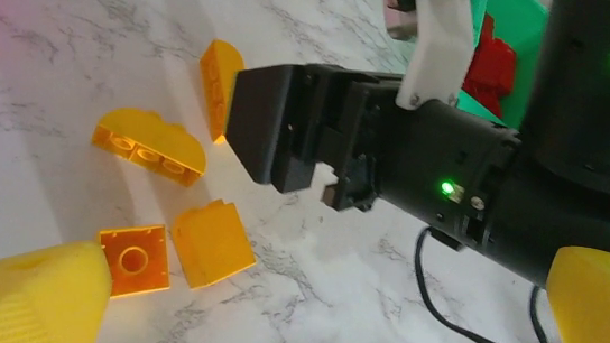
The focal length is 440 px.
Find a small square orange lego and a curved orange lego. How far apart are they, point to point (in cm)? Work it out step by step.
Small square orange lego: pixel (135, 250), depth ≈ 21.5 cm
Curved orange lego: pixel (131, 132), depth ≈ 24.2 cm
Offset in the image plane ≈ 5.9 cm
Depth offset = 24.2 - 21.5 = 2.7 cm
Distance = √(offset in the image plane² + depth offset²) = √(5.9² + 2.7²) = 6.5 cm
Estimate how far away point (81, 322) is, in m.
0.085
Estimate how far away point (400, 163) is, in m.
0.196
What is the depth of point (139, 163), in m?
0.266
